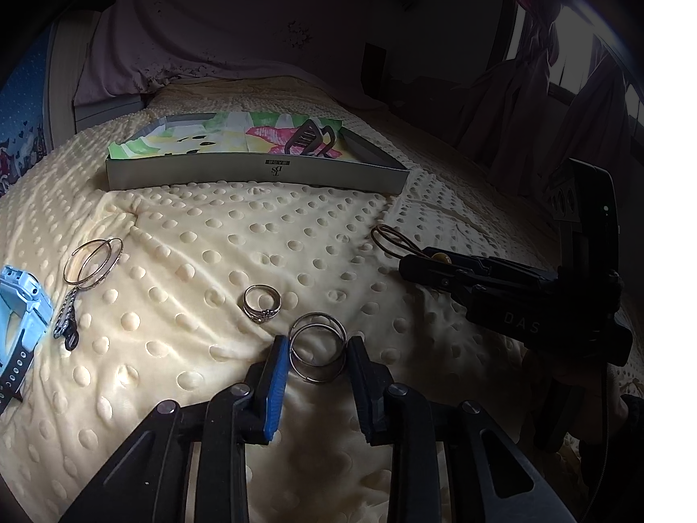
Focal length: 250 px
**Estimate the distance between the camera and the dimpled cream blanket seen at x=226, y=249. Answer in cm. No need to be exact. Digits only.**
14

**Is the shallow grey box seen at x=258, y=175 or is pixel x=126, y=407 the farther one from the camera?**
shallow grey box seen at x=258, y=175

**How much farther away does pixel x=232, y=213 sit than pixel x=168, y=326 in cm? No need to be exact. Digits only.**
7

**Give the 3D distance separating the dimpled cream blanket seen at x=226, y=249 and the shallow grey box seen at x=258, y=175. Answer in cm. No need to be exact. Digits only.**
12

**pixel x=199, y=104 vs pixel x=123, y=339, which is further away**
pixel x=199, y=104

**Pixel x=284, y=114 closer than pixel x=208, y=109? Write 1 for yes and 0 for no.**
1

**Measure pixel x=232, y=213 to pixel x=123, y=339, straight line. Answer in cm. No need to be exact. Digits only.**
11

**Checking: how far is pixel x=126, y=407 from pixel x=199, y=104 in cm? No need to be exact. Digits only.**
81

